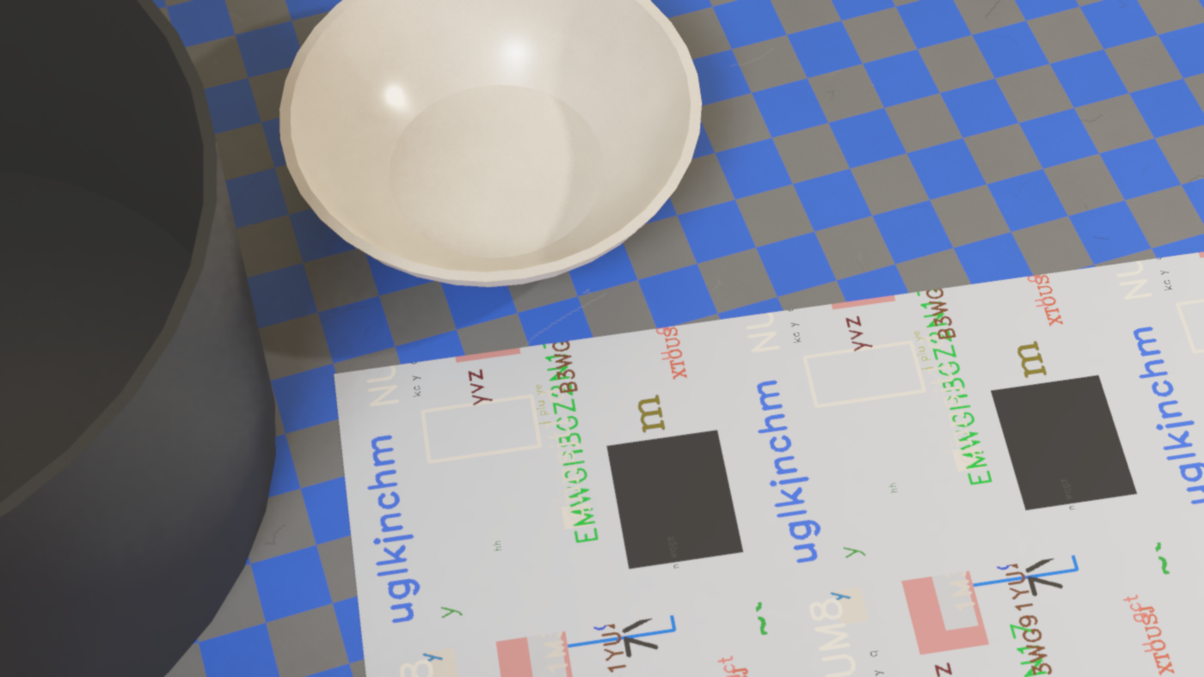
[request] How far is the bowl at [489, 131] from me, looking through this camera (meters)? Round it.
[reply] Roughly 0.64 m.
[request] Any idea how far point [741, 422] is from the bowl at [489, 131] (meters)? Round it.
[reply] Roughly 0.12 m.
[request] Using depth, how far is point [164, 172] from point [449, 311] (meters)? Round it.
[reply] Roughly 0.09 m.
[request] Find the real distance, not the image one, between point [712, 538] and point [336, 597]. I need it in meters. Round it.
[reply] Roughly 0.10 m.
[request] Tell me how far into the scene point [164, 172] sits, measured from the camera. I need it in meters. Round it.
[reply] Roughly 0.59 m.
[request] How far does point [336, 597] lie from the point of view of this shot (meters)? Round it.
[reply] Roughly 0.57 m.
